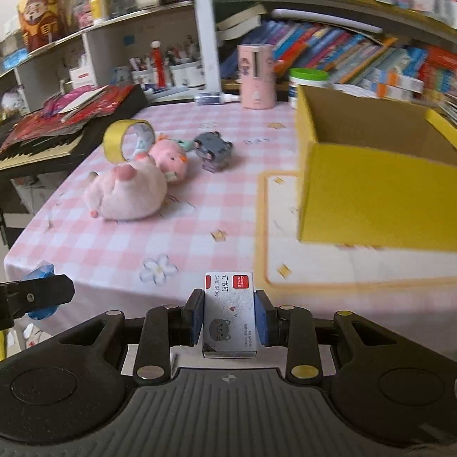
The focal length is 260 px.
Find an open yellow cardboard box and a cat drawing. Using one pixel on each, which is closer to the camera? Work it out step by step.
Open yellow cardboard box: pixel (387, 175), depth ≈ 20.0 cm
Cat drawing: pixel (219, 330), depth ≈ 12.0 cm
Compare the depths: 12.0 < 20.0
Answer: cat drawing
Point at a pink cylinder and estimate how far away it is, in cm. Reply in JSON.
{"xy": [257, 75], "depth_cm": 52.8}
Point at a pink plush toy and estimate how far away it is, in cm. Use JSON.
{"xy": [128, 193], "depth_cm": 28.1}
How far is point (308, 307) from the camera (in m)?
0.228
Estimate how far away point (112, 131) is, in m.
0.375
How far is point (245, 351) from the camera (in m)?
0.113
